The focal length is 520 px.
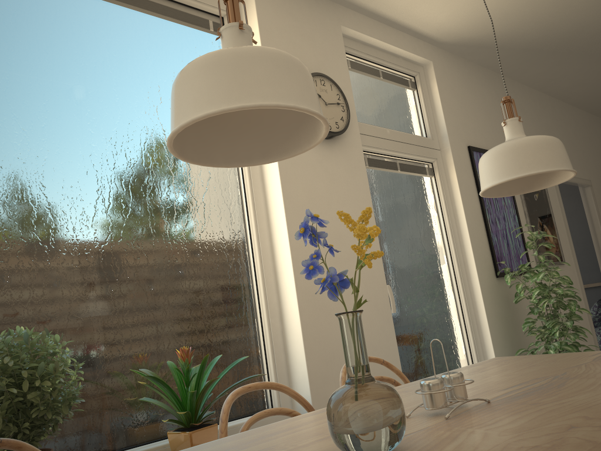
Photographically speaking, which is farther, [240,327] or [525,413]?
[240,327]

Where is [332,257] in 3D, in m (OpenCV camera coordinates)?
(0.16, 0.18, 2.68)

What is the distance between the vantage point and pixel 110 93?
7.48 feet

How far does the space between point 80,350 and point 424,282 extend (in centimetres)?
214

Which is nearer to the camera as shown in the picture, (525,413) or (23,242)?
(525,413)

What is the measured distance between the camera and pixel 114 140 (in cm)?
224

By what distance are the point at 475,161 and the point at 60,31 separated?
290 cm

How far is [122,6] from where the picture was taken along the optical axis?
7.99ft

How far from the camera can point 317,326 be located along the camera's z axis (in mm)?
2501

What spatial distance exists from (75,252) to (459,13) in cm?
296

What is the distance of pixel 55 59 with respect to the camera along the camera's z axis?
7.07 feet

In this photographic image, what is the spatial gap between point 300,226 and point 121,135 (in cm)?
163

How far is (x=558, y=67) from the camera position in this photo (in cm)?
468

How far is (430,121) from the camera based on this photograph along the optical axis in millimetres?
3818

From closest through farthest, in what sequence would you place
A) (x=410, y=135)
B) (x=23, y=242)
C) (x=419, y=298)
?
1. (x=23, y=242)
2. (x=419, y=298)
3. (x=410, y=135)

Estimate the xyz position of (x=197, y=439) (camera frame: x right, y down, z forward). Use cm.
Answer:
(-37, 78, 187)

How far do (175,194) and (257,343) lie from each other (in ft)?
2.61

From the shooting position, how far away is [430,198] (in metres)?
3.63

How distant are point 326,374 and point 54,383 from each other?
50.2 inches

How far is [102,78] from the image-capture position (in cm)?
227

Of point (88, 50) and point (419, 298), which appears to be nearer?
point (88, 50)

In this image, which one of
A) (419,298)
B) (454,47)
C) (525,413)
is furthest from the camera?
(454,47)

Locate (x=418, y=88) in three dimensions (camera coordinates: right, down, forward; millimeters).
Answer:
(874, -990, 3867)
